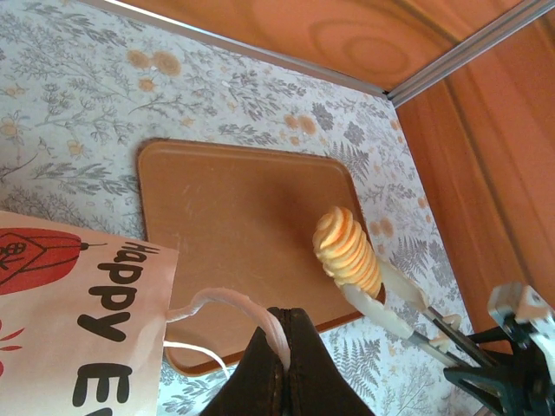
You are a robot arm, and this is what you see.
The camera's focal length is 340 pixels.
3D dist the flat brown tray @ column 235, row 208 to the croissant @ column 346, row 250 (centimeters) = 15.6
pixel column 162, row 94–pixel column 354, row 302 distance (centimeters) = 36.4
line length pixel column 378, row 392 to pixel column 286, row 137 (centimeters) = 42.3
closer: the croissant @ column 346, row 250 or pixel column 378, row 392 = croissant @ column 346, row 250
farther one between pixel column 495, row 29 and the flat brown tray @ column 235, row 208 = pixel column 495, row 29
